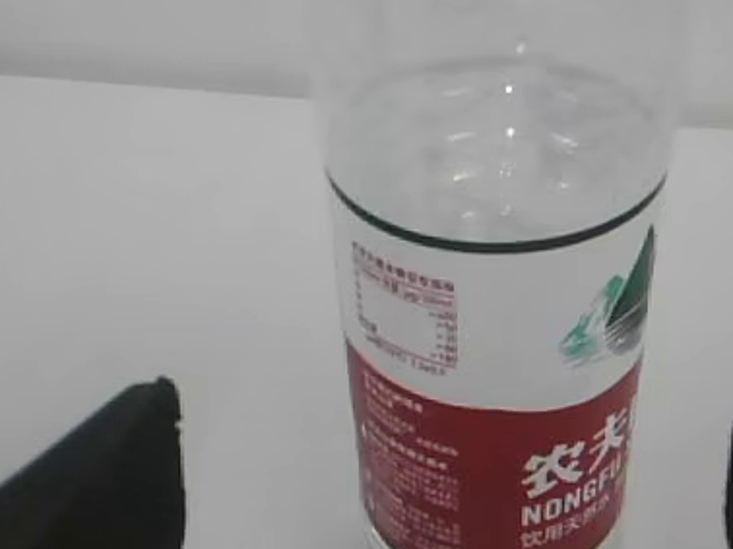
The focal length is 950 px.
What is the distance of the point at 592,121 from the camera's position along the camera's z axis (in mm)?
416

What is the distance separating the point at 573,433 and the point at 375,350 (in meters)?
0.04

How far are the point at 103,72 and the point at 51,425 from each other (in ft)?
0.76

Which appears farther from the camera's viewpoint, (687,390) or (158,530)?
(687,390)

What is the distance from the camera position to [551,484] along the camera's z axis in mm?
184

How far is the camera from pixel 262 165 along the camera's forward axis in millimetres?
405

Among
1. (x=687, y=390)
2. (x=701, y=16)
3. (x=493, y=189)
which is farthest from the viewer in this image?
(x=701, y=16)

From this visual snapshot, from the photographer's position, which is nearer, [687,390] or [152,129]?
[687,390]

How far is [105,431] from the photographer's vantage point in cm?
10.1

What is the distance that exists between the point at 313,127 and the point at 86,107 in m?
0.11

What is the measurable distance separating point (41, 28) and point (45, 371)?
219 mm

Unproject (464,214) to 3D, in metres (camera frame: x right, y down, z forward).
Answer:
(0.015, -0.009, 0.147)

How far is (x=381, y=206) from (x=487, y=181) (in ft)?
0.06

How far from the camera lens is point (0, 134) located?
1.431ft

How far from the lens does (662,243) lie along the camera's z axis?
34.7 cm

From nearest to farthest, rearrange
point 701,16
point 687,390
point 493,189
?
point 493,189 → point 687,390 → point 701,16

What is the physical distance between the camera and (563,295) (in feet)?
0.50

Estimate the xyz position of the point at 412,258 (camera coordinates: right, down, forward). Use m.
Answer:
(0.007, -0.002, 0.153)

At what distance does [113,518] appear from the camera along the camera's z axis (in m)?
0.10

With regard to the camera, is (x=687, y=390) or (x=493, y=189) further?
(x=687, y=390)

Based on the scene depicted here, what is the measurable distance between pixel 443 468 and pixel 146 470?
0.294ft

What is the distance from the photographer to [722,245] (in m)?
0.34

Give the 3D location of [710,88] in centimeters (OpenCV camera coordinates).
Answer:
(15.2, -8.2, 40.6)
